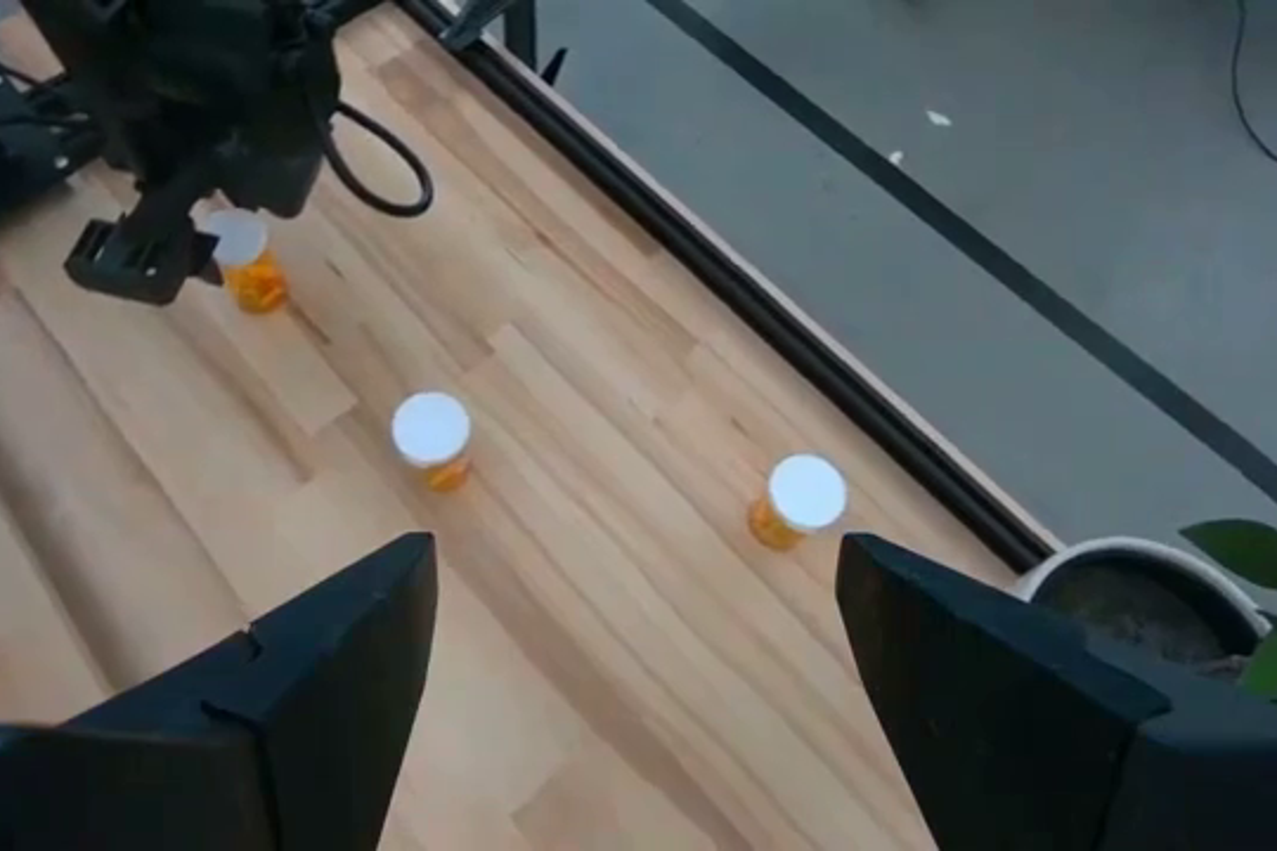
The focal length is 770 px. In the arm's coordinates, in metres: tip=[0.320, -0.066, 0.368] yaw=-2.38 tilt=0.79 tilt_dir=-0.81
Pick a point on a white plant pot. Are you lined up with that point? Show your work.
White plant pot: at (1112, 544)
Spot straight below the gripper: (590, 727)
Gap right in the picture ≈ 0.251 m
Gap up in the picture ≈ 0.076 m
Picture right, in the arm's axes = (cos(yaw), sin(yaw)) = (cos(-2.38), sin(-2.38)) = (-0.724, -0.690)
Picture up, in the arm's axes = (-sin(yaw), cos(yaw)) = (0.690, -0.724)
Move = gap right × picture right + gap up × picture up = 0.251 × (-0.724, -0.690) + 0.076 × (0.690, -0.724) = (-0.129, -0.228) m
Target = tip + move = (0.320, -0.066) + (-0.129, -0.228) = (0.191, -0.294) m
Distance to move = √((-0.129)² + (-0.228)²) = 0.262 m
Lined up (within 0.02 m)? 0.262 ≥ 0.02, so no
